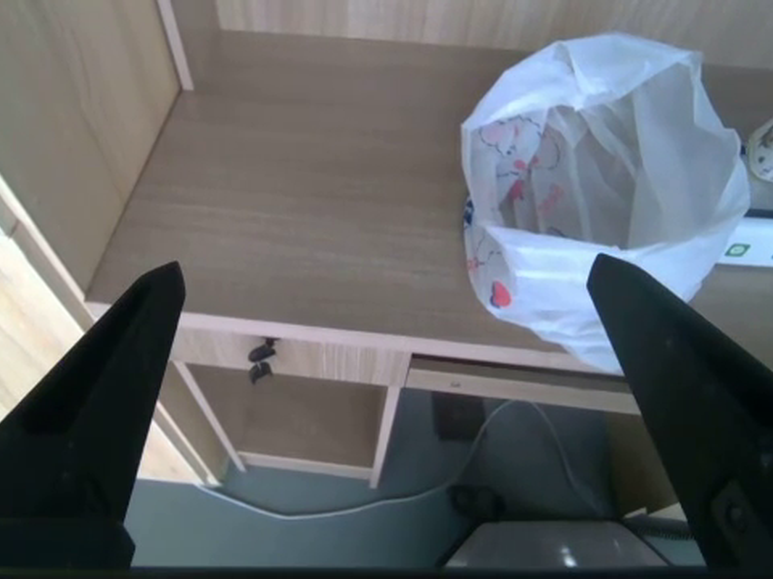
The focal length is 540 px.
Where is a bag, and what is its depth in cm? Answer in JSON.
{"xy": [609, 177], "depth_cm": 58.4}
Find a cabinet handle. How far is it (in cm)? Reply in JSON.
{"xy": [261, 351], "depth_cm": 53.6}
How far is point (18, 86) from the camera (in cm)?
39.0
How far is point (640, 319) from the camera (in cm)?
10.8
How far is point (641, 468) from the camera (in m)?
1.018
